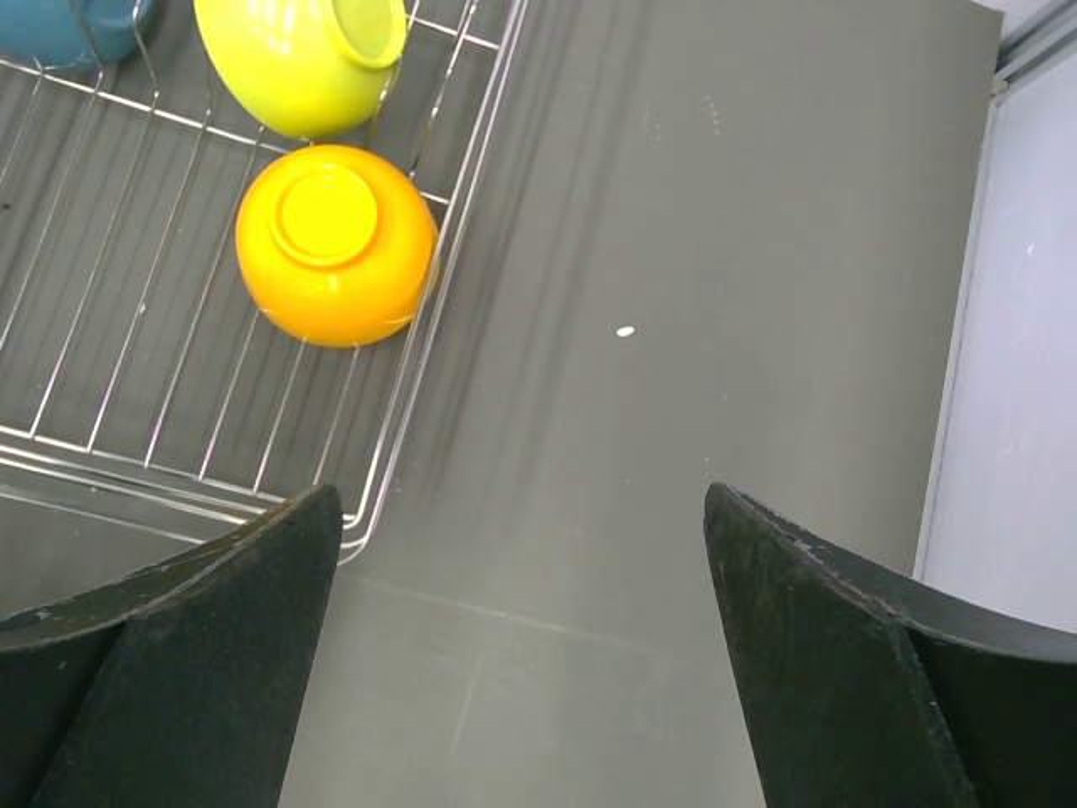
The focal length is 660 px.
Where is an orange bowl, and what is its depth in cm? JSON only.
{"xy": [334, 228], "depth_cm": 32.6}
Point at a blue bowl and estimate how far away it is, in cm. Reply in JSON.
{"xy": [42, 34], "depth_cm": 32.9}
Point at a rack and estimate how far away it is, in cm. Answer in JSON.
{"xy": [155, 394], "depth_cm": 37.9}
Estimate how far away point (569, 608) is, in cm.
40.1
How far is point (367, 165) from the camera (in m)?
0.340
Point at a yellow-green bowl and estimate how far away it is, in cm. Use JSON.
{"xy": [305, 63], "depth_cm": 31.7}
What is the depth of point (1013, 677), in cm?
5.4
